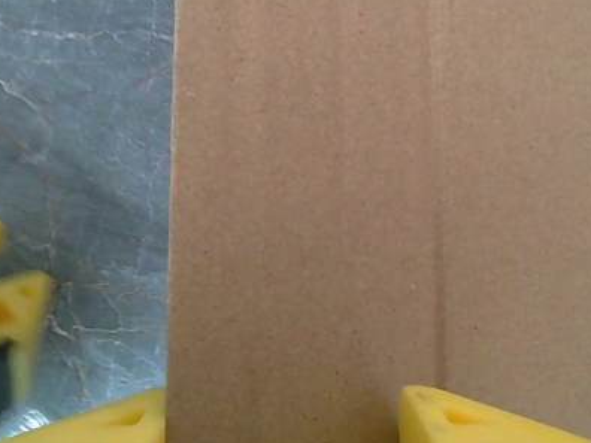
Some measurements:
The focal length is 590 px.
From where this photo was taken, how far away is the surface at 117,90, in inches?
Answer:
9.3 in.
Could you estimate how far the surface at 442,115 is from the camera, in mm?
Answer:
116 mm.
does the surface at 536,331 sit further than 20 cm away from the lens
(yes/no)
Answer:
No.
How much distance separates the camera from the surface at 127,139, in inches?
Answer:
9.3 in.
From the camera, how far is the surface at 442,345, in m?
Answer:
0.111 m.
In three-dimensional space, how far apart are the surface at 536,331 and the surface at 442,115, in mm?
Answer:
47 mm.
